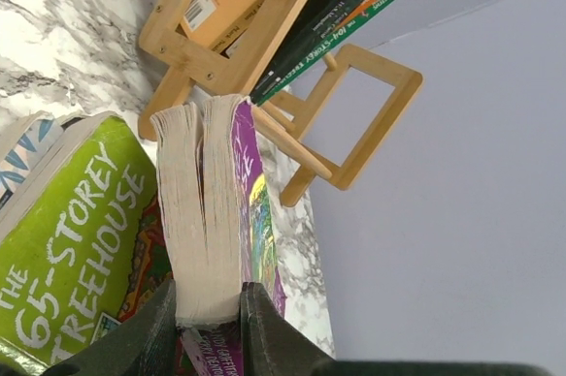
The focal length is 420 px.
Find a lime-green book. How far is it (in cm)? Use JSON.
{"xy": [26, 302], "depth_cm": 17.5}
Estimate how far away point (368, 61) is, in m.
0.654
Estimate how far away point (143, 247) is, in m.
0.237
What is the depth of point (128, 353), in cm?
8.2
